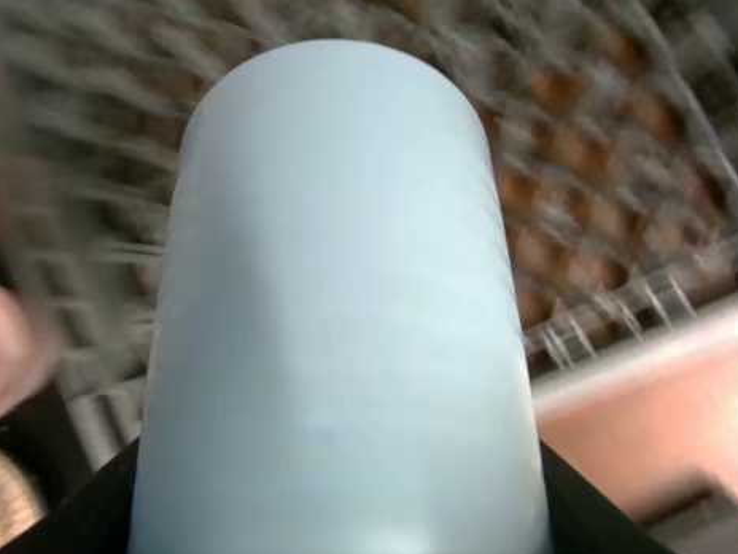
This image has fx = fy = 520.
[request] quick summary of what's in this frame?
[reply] A smooth pale-blue, cup-like cylinder fills the foreground, with a blurry lattice rack or basket over a brownish surface behind it.
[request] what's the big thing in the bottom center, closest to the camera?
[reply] It's a smooth, pale-blue cylinder that looks like a cup.
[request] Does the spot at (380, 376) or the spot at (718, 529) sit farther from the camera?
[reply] spot at (718, 529)
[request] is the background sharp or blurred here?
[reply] blurred
